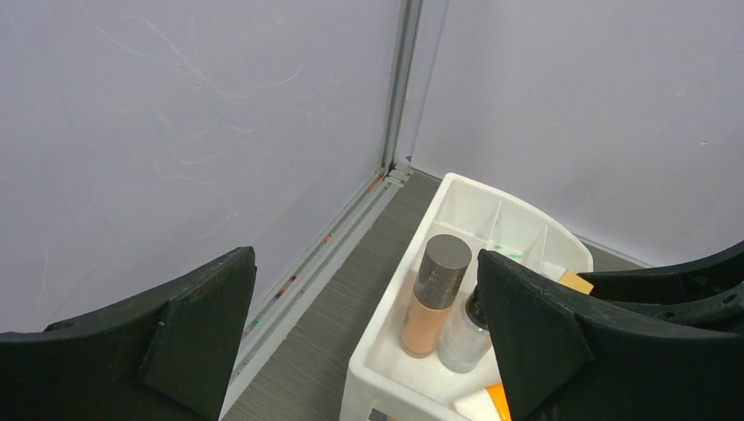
(1) If the camera panned left, would the white organizer at (525,237)'s distance from the centre of the view grow?
Solution: yes
(2) Does hugging the left side of the frame give less or more clearance from the white organizer at (525,237) than hugging the right side?
Solution: more
